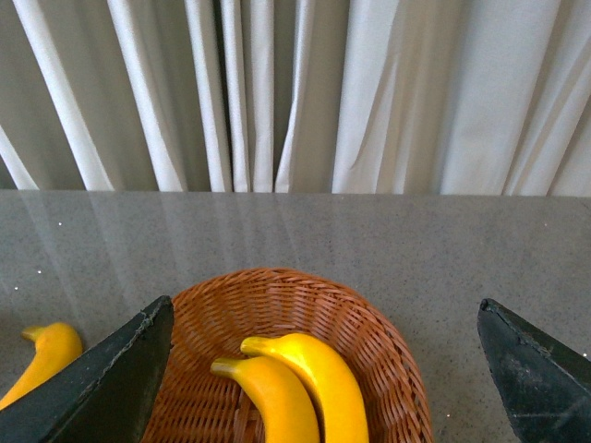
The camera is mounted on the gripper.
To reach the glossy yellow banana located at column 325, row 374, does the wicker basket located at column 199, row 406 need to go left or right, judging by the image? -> Right.
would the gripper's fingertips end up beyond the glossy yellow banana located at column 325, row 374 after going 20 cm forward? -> Yes.
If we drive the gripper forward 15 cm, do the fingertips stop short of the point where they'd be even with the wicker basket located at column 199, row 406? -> No.
